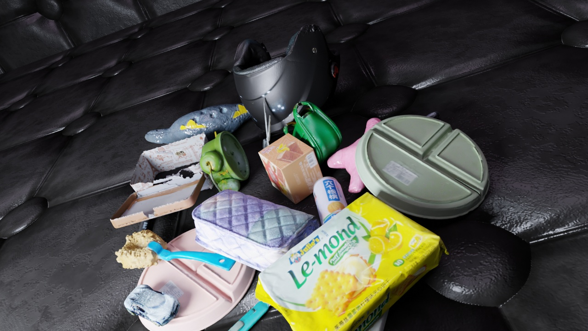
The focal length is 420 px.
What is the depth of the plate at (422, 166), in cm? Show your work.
Opposite edges: (356, 166), (488, 166)
Actual size: about 22.7 cm
Size in pixels = 488 - 356 = 132 px
Depth = focal length * actual size / size in pixels = 420 * 22.7 / 132 = 72.2 cm
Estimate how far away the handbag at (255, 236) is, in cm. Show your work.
Opposite edges: (192, 210), (297, 243)
Actual size: about 18.9 cm
Size in pixels = sqrt((297 - 192)^2 + (243 - 210)^2) = 110 px
Depth = focal length * actual size / size in pixels = 420 * 18.9 / 110 = 72.2 cm
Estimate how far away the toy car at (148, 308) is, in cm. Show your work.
Opposite edges: (128, 294), (175, 315)
Actual size: about 8.3 cm
Size in pixels = sqrt((175 - 128)^2 + (315 - 294)^2) = 51 px
Depth = focal length * actual size / size in pixels = 420 * 8.3 / 51 = 68.4 cm
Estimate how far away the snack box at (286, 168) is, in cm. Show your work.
Opposite edges: (274, 141), (309, 195)
Actual size: about 12.8 cm
Size in pixels = sqrt((309 - 274)^2 + (195 - 141)^2) = 64 px
Depth = focal length * actual size / size in pixels = 420 * 12.8 / 64 = 84.0 cm
